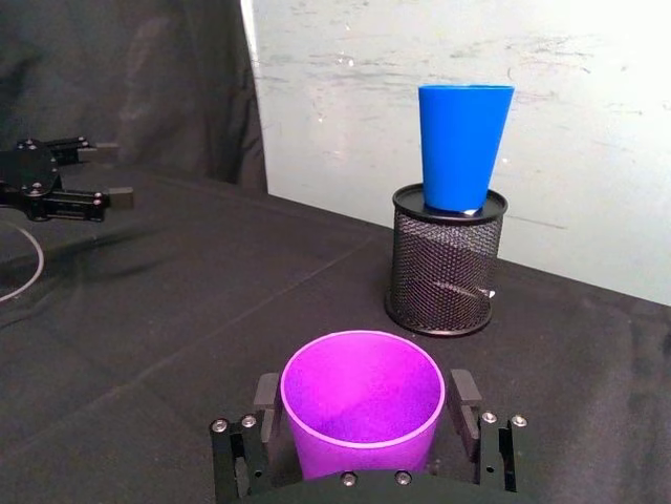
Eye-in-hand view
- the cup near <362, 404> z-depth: 203 millimeters.
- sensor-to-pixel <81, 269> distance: 429 millimeters.
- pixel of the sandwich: Not in view.
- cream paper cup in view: No.
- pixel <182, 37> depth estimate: 835 millimeters.
